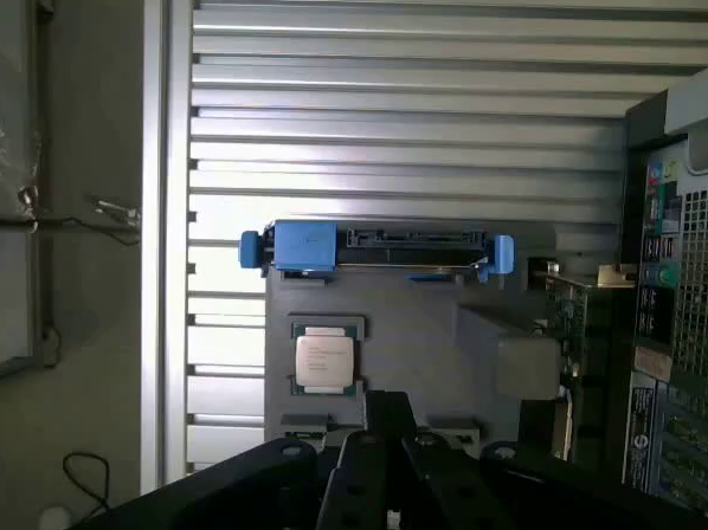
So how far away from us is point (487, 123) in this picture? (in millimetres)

356

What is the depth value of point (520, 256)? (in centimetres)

32.3

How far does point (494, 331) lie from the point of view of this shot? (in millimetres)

243

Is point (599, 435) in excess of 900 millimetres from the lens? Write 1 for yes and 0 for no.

0

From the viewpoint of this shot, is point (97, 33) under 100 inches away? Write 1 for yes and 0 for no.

1

